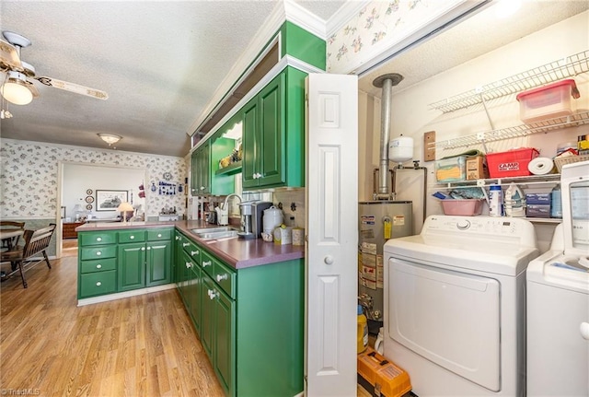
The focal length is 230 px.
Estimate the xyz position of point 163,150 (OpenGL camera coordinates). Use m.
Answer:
(-3.03, 1.11, -5.30)

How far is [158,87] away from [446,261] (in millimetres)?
3015

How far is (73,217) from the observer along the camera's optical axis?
7.62 meters

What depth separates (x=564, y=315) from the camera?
910 mm

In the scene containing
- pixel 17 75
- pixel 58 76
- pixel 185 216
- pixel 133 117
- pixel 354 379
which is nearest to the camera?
pixel 354 379

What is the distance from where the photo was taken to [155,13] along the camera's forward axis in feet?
4.91

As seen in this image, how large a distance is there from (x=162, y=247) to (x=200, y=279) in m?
1.69

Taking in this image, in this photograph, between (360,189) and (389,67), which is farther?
(360,189)

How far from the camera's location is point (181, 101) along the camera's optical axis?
9.30 feet

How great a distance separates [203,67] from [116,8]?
722 millimetres

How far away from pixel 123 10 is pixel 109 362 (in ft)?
8.26

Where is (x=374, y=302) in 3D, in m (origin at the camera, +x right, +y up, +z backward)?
(0.68, -0.89, -1.97)

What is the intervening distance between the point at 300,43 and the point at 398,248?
152 cm

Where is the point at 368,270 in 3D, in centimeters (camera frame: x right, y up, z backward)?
(65, -63, -201)

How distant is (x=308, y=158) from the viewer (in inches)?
53.6

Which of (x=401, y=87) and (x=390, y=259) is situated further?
(x=401, y=87)

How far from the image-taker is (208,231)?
2.74m

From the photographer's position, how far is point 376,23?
4.39 ft

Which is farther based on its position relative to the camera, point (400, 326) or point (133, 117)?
point (133, 117)

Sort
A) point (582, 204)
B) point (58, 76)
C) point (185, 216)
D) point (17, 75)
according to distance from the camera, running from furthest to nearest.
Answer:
point (185, 216), point (58, 76), point (17, 75), point (582, 204)

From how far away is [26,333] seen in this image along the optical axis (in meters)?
2.14

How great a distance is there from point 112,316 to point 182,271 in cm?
84

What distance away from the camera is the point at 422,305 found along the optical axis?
139cm
